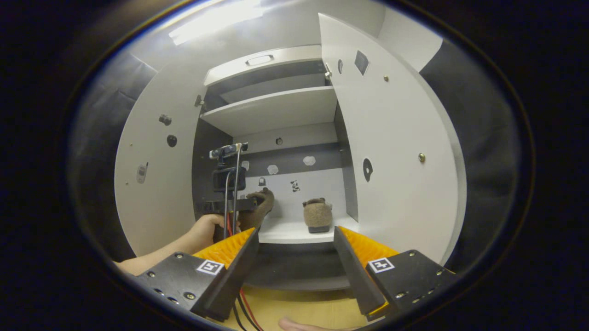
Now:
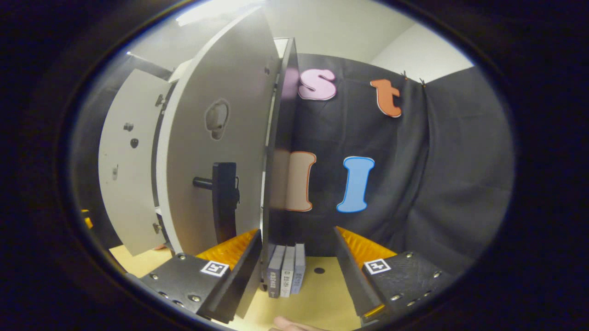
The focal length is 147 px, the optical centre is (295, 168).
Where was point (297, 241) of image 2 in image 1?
hidden
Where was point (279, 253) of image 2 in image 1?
hidden
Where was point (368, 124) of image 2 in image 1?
hidden
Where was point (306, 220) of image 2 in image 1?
hidden
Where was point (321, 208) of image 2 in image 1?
hidden
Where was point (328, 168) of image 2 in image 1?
hidden
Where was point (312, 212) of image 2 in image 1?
hidden
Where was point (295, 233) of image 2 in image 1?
hidden
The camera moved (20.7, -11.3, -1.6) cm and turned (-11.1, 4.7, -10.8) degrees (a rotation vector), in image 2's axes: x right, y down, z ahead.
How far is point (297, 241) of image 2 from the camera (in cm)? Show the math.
In image 1: hidden, so can't triangulate
Estimated depth: about 71.6 cm
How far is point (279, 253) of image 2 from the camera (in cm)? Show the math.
In image 1: hidden, so can't triangulate
Estimated depth: about 42.4 cm
